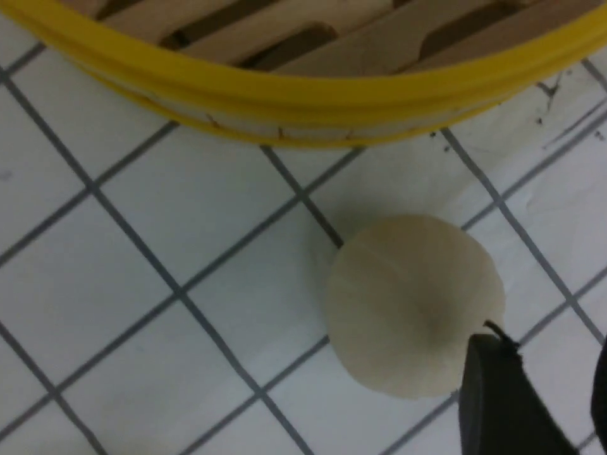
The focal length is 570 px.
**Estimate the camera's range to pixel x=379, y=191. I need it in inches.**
7.1

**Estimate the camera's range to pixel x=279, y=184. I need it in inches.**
7.1

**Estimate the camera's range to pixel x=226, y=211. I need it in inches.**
7.1

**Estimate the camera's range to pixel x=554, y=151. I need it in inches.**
7.1

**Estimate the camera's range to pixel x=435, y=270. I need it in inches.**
5.7

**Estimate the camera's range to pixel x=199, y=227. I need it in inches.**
7.1

